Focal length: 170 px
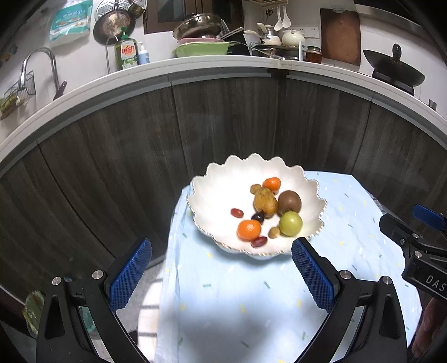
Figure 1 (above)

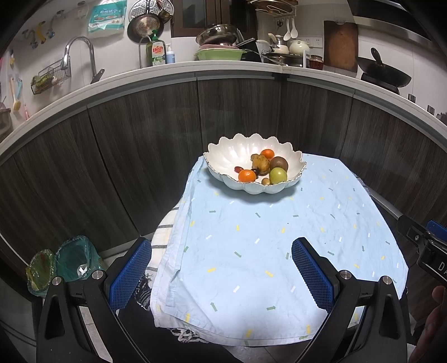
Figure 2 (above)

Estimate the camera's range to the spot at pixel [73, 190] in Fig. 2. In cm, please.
It's about 48.0 cm away.

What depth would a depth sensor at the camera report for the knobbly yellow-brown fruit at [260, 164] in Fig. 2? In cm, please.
About 46.6 cm from the camera.

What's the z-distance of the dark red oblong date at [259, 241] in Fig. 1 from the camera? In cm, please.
Depth: 30.1 cm.

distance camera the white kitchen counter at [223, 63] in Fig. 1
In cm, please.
Maybe 40.1 cm.

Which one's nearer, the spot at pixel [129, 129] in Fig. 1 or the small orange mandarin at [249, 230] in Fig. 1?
The small orange mandarin at [249, 230] in Fig. 1 is the nearer one.

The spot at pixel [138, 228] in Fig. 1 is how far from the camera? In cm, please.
It's about 56.1 cm away.

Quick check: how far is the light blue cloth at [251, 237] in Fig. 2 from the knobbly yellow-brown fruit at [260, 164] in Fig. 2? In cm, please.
Estimated: 22.1 cm.

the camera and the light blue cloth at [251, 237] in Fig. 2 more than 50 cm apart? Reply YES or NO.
NO.

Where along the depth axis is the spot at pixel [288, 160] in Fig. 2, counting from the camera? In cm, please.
Its depth is about 50.1 cm.

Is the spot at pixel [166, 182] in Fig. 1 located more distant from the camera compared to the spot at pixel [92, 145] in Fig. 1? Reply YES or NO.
YES.

